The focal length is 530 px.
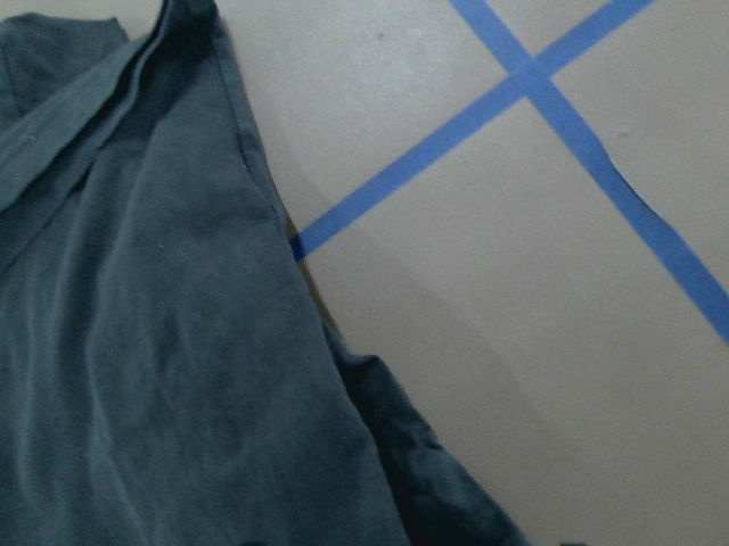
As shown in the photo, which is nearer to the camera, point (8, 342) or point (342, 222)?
point (342, 222)

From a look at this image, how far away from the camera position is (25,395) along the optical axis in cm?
23.2

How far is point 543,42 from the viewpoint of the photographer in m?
0.193

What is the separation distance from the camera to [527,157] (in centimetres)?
19.0

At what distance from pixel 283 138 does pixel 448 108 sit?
0.069m

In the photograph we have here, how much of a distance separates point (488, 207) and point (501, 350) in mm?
52

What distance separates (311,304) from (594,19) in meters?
0.143

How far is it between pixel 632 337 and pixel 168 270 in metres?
0.164

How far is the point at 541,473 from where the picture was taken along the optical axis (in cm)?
17.7

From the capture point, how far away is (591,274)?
180 millimetres

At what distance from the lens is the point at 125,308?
0.197 m

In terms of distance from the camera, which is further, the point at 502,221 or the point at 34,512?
the point at 34,512

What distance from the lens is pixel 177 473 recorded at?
188mm

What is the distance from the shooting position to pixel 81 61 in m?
0.244

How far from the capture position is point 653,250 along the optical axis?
0.175 meters

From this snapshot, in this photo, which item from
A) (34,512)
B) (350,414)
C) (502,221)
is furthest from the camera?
(34,512)

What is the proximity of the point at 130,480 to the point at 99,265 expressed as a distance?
8.4 centimetres

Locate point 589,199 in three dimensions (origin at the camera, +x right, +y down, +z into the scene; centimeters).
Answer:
(7.7, -2.5, 18.3)

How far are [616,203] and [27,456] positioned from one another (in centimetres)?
26.1

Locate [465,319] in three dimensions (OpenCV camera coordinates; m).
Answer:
(0.036, 0.017, 0.190)

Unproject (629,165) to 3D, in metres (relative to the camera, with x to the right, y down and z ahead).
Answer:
(0.090, -0.036, 0.180)

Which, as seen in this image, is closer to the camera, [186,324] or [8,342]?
[186,324]

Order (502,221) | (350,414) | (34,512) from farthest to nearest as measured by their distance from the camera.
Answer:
(34,512), (502,221), (350,414)
